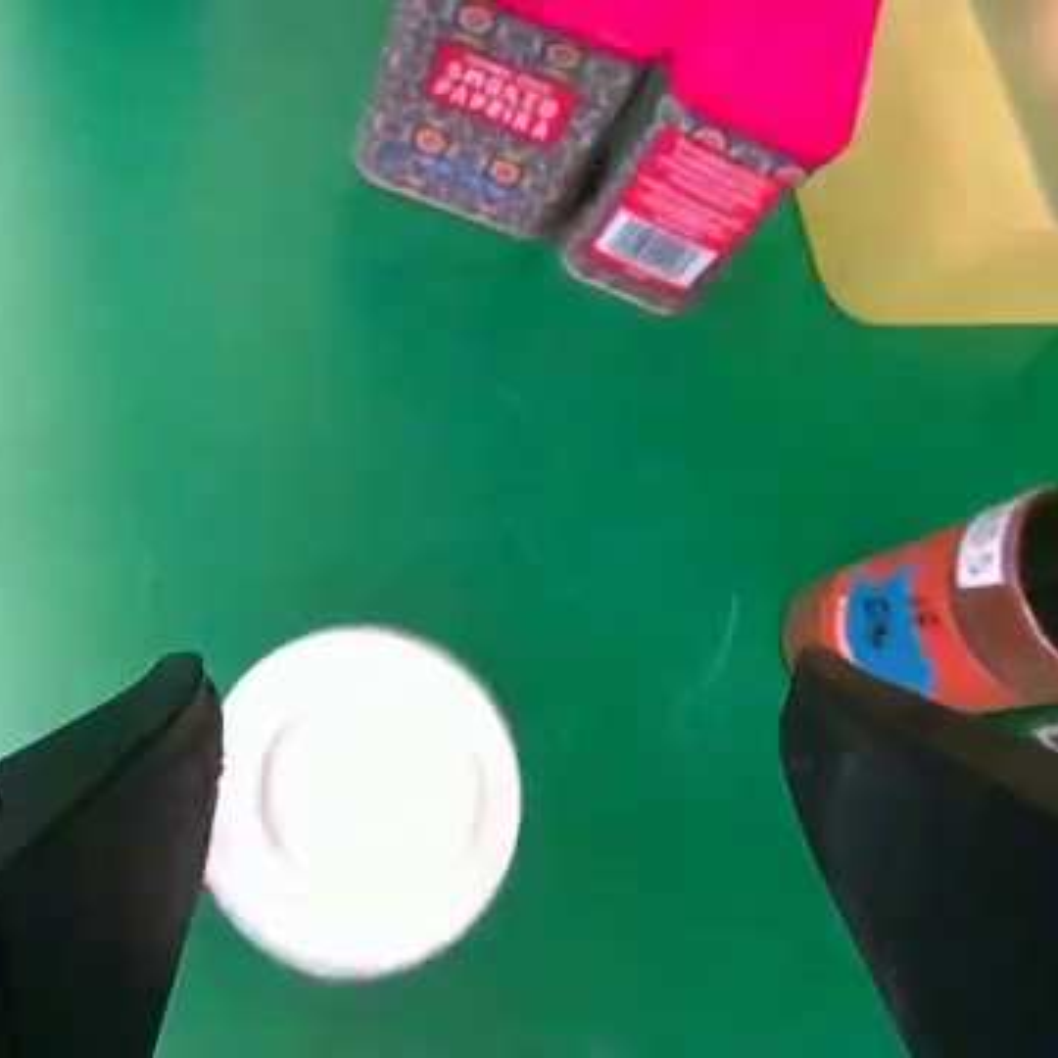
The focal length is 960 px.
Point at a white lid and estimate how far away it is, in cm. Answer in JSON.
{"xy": [365, 821], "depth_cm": 12.6}
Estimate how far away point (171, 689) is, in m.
0.094
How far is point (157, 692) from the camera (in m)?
0.093
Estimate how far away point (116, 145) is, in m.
0.267
